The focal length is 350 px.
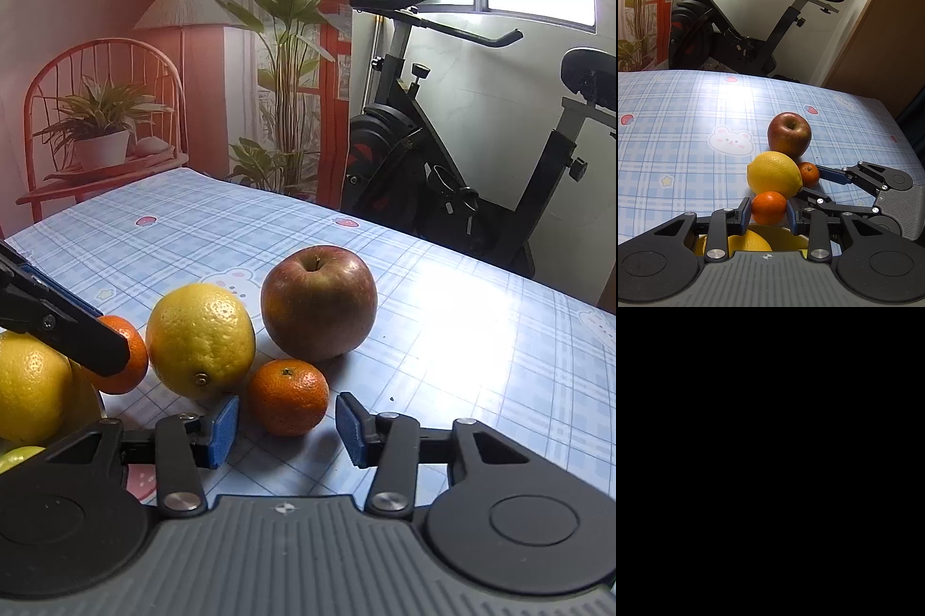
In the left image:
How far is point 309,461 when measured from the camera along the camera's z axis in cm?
15.0

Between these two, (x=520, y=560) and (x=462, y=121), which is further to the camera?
(x=462, y=121)

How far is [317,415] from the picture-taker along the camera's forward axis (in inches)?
5.44

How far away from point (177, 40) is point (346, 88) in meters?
0.511

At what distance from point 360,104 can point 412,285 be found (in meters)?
1.063

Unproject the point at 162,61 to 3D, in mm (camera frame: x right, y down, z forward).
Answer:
(-332, -591, 636)

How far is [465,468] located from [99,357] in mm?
122

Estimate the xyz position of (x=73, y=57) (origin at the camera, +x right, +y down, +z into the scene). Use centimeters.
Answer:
(-51.4, -57.4, 51.1)

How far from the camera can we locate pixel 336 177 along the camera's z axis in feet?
3.526

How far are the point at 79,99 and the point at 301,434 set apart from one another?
0.858 metres

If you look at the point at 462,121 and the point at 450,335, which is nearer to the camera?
the point at 450,335

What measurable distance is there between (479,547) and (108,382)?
5.79 inches

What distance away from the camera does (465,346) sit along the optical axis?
0.710 ft

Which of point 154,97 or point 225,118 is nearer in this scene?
point 154,97

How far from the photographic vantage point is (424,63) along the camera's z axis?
3.353ft

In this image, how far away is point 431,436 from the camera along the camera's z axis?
0.291ft

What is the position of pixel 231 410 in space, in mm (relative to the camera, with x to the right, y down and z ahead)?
(-27, 36, 120)

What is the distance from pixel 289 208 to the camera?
395 millimetres

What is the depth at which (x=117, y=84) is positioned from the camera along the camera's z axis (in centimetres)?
61.3

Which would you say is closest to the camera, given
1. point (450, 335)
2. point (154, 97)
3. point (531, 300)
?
point (450, 335)

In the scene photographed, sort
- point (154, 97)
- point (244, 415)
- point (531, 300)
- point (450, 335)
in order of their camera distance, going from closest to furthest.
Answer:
point (244, 415)
point (450, 335)
point (531, 300)
point (154, 97)

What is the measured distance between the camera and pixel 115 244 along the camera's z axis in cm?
31.9

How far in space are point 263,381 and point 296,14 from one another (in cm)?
99.9
